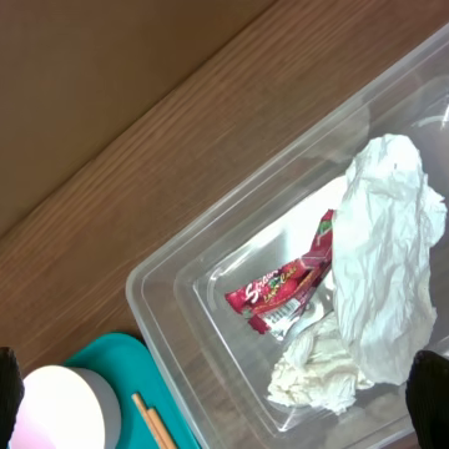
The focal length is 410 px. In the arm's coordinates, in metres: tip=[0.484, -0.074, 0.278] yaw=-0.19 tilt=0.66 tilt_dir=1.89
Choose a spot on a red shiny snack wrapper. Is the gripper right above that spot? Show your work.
Red shiny snack wrapper: pixel (286, 286)
Going straight down, the gripper lands at: (327, 303)
Error right in the image ~ -0.029 m
Error up in the image ~ 0.015 m
Image right, in the arm's axes = (cos(yaw), sin(yaw)) = (cos(-0.19), sin(-0.19)) = (0.982, -0.189)
Image up, in the arm's axes = (-sin(yaw), cos(yaw)) = (0.189, 0.982)
Move = error right * image right + error up * image up = -0.029 * (0.982, -0.189) + 0.015 * (0.189, 0.982) = (-0.026, 0.020) m
Target = tip + move = (0.484, -0.074) + (-0.026, 0.020) = (0.458, -0.054) m
Length of the move = sqrt((-0.026)**2 + 0.020**2) = 0.033 m
Lined up (within 0.02 m)? 0.033 >= 0.02, so no
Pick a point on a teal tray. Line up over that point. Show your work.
Teal tray: pixel (117, 357)
Going straight down, the gripper lands at: (327, 303)
Error right in the image ~ -0.218 m
Error up in the image ~ -0.062 m
Image right, in the arm's axes = (cos(yaw), sin(yaw)) = (cos(-0.19), sin(-0.19)) = (0.982, -0.189)
Image up, in the arm's axes = (-sin(yaw), cos(yaw)) = (0.189, 0.982)
Move = error right * image right + error up * image up = -0.218 * (0.982, -0.189) + (-0.062) * (0.189, 0.982) = (-0.226, -0.020) m
Target = tip + move = (0.484, -0.074) + (-0.226, -0.020) = (0.258, -0.094) m
Length of the move = sqrt((-0.226)**2 + (-0.020)**2) = 0.227 m
Lined up already (within 0.02 m)? 0.227 >= 0.02, so no
